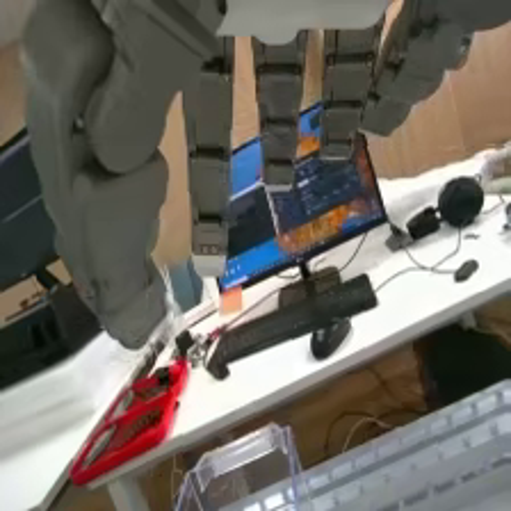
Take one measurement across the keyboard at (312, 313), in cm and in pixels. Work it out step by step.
Actual size ≈ 44.6 cm
Edge pixels: (205, 364), (370, 286)
Apparent size = sqrt((370 - 205)^2 + (364 - 286)^2) = 183 px
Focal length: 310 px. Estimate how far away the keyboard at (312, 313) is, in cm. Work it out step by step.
Depth = focal length * actual size / apparent size = 310 * 44.6 / 183 = 75.6 cm
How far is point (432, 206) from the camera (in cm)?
100.2
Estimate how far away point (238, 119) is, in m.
2.671
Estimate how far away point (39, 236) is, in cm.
101.4
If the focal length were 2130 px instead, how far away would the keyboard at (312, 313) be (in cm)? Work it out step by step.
Depth = focal length * actual size / apparent size = 2130 * 44.6 / 183 = 519.1 cm
